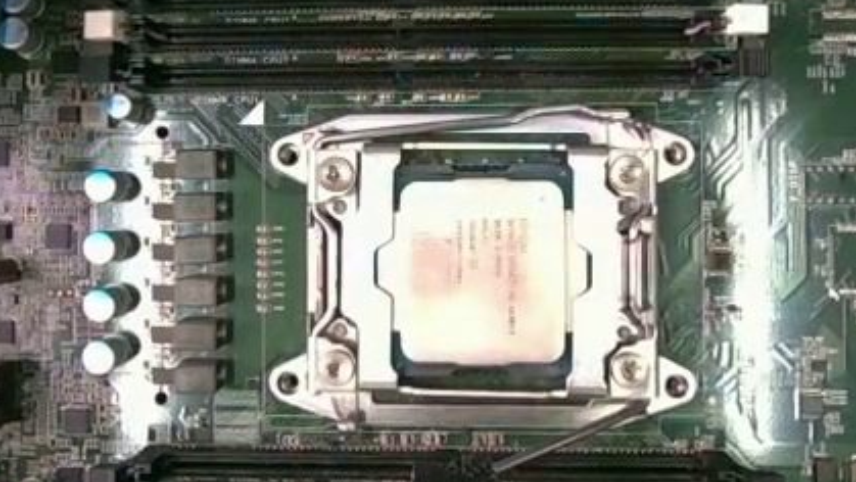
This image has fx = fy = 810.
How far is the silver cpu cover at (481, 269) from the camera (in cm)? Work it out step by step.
Actual size ≈ 8.3 cm
Edges: (307, 269), (656, 269)
Size in pixels = 656 − 307 = 349 px
Depth = focal length × actual size / size in pixels = 810 × 8.3 / 349 = 19.3 cm
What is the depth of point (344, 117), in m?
0.199
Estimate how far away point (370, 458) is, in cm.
19.6
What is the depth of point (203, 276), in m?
0.197
